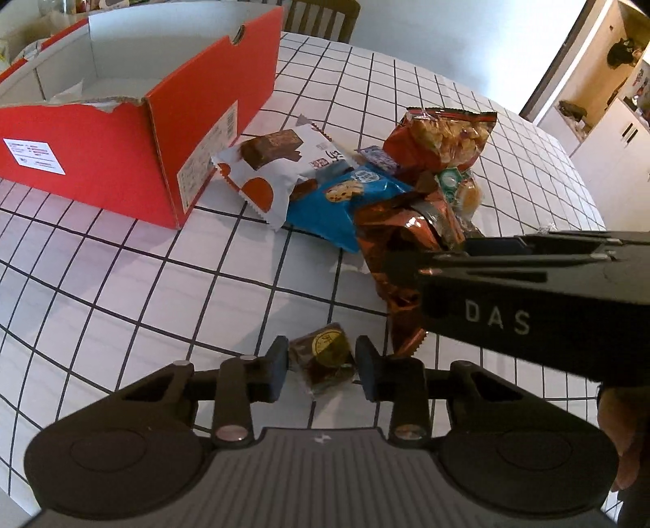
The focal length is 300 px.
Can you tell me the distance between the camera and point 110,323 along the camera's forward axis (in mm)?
154

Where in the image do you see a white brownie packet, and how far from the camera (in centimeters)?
(276, 163), 19.7 centimeters

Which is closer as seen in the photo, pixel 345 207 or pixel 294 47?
pixel 345 207

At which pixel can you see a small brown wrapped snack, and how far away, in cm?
(325,362), 13.6 cm

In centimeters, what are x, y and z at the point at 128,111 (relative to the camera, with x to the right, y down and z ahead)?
(-8.8, -7.3, 10.5)

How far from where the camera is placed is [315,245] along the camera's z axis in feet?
0.68

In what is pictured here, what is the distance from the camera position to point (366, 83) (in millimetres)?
347

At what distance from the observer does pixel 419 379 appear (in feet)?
0.27

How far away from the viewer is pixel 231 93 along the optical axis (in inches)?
7.59

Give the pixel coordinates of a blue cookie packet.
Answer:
(345, 203)

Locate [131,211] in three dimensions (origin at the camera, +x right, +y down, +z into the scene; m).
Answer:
(-0.135, -0.042, 0.183)

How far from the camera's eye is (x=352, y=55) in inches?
15.40

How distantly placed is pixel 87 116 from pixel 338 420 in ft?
0.70

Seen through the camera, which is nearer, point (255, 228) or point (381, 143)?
point (255, 228)

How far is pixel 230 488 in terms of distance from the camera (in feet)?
0.14

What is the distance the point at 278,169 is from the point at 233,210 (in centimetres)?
4.5

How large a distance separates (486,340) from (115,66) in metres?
0.46

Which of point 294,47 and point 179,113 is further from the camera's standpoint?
point 294,47

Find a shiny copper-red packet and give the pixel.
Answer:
(402, 248)

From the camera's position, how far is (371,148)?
246mm

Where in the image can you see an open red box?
(134, 163)

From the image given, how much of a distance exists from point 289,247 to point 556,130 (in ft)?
9.62
